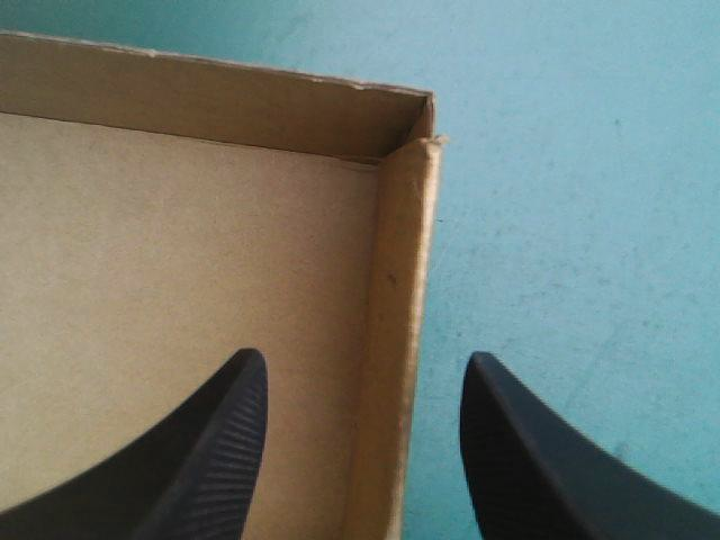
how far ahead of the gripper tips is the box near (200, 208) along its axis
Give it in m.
0.119 meters
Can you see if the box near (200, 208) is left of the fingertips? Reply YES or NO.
YES
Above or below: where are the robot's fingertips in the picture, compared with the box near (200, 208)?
below
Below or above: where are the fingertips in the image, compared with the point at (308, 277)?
below
